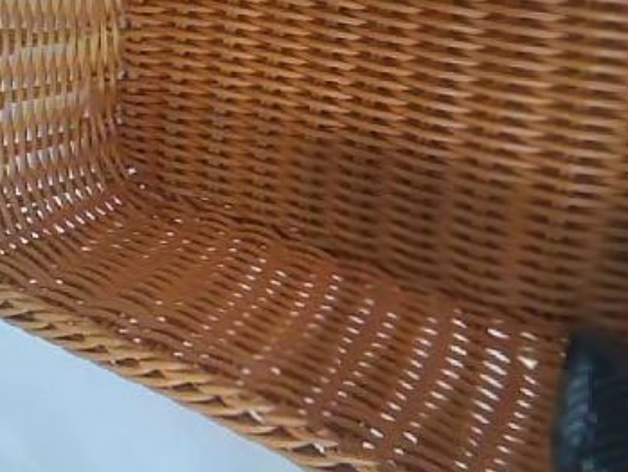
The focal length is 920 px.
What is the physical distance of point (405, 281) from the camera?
1.106 ft

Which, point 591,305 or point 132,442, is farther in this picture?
point 132,442

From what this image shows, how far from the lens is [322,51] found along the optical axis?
13.30 inches

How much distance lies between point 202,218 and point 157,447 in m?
0.12

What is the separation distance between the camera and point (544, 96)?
0.30 m

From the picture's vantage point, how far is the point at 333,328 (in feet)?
1.00

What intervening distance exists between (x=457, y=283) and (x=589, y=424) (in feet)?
0.68

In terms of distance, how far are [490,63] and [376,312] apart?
0.09 m

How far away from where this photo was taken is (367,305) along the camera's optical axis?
1.057 ft

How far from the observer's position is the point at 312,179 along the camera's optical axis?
348mm

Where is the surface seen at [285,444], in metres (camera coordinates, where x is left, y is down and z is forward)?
(0.008, 0.056, 0.255)

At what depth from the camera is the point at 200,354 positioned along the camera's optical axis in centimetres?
28.3

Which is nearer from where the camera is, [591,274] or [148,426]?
[591,274]

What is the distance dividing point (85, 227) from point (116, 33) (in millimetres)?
85

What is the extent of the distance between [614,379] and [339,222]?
0.24 m

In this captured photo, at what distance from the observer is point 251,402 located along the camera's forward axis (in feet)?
0.86

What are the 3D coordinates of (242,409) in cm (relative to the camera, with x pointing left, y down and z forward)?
(2.0, 4.8, 26.1)

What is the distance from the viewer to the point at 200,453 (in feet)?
1.36

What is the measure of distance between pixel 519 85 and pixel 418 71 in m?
0.04

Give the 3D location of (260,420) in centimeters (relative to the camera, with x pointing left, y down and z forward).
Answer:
(1.5, 5.0, 26.0)

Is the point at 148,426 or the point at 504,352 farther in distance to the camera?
the point at 148,426
